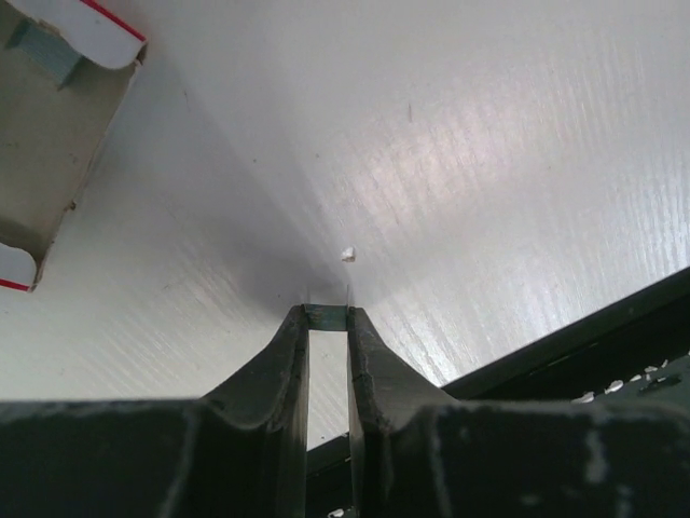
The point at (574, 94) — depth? 0.130 metres
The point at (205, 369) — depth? 0.158 metres
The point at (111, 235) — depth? 0.130 metres
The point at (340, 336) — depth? 0.159 metres
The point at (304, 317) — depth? 0.133 metres
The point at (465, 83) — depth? 0.124 metres
